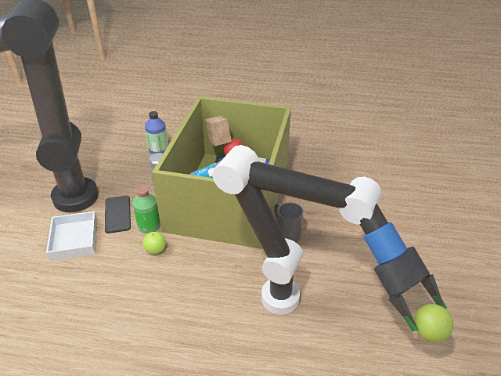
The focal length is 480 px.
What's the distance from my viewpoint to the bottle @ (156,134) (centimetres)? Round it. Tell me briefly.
Around 161 centimeters.

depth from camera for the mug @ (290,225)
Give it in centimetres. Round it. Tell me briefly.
I'd estimate 130 centimeters.

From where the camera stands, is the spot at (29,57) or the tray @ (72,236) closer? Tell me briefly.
The spot at (29,57) is nearer.

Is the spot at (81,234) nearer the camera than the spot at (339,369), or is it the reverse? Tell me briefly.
Looks like the spot at (339,369).

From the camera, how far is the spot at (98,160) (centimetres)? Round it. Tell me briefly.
That's 164 centimeters.

